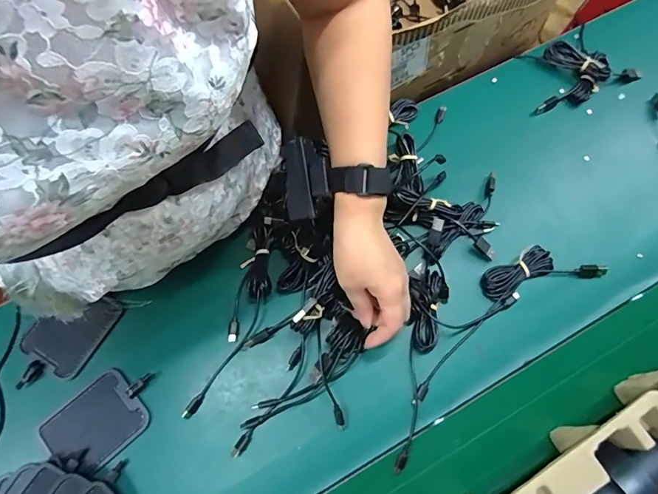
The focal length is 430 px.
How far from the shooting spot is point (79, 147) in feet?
0.677

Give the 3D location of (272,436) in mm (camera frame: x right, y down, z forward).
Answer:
(-59, 201, 455)

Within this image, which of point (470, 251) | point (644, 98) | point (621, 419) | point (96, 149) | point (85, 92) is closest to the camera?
point (85, 92)

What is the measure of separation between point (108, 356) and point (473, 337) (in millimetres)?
407

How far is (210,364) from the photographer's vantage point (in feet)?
1.587

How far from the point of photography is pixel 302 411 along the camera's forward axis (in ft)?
1.511

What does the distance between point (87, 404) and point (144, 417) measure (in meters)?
0.065

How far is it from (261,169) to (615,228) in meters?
0.436

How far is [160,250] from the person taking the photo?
37.5cm

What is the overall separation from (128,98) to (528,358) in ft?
1.485

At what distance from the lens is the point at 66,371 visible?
1.586 ft

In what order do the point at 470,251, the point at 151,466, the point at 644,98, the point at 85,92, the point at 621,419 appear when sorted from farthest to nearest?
the point at 644,98 > the point at 470,251 > the point at 151,466 > the point at 621,419 > the point at 85,92

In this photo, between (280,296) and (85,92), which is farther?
(280,296)

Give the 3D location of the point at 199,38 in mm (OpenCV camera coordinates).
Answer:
(-62, -101, 211)

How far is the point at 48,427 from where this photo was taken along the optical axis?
465 mm

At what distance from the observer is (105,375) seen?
478 millimetres

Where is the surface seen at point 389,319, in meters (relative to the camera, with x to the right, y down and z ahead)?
(0.056, 0.066, 0.387)

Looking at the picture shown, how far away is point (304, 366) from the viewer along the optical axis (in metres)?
0.464

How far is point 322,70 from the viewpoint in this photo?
348 millimetres

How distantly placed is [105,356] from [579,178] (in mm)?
613

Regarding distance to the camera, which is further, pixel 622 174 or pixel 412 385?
pixel 622 174

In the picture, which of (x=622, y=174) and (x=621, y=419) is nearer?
(x=621, y=419)
